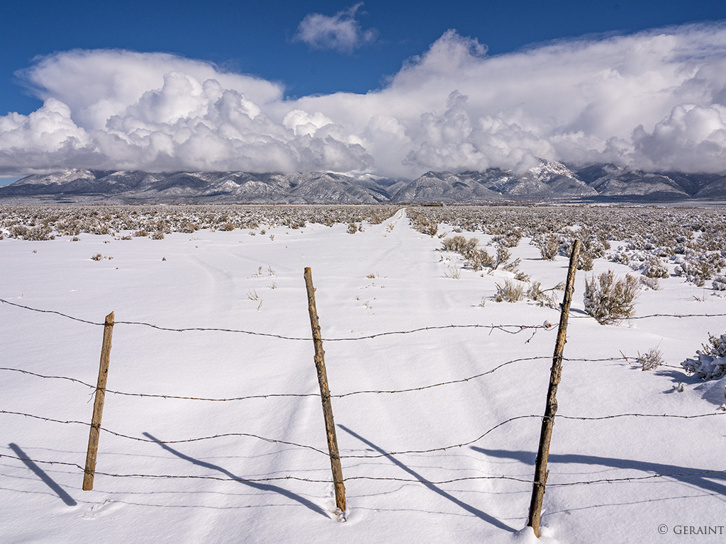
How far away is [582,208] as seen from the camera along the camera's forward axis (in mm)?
65045

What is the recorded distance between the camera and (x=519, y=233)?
21.3 m

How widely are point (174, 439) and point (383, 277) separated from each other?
7355mm

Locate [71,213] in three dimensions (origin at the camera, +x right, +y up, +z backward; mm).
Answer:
(-28774, 5789, -37826)

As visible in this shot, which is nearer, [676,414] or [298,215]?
[676,414]

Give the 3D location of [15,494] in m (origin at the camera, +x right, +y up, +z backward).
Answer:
(-2.61, -1.68, -2.89)

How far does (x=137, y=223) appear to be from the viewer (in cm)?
2712

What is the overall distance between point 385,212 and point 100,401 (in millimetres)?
57217

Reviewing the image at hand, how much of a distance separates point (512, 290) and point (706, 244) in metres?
14.1

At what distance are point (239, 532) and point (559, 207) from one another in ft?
285

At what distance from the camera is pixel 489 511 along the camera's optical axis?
9.01ft

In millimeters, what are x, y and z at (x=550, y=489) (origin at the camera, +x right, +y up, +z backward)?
(1465, -1693, -2903)

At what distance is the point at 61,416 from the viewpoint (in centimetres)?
394

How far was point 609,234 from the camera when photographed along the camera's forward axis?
69.3ft

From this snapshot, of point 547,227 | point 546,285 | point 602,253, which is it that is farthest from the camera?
point 547,227

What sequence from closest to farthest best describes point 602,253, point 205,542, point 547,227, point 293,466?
1. point 205,542
2. point 293,466
3. point 602,253
4. point 547,227

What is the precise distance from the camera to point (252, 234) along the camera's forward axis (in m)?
22.0

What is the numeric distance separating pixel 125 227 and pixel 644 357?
28.4 m

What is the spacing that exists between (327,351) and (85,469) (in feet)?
10.5

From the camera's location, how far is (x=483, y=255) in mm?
11639

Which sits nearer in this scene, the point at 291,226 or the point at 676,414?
the point at 676,414

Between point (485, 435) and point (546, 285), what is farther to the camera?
point (546, 285)

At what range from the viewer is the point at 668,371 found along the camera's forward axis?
13.9 ft
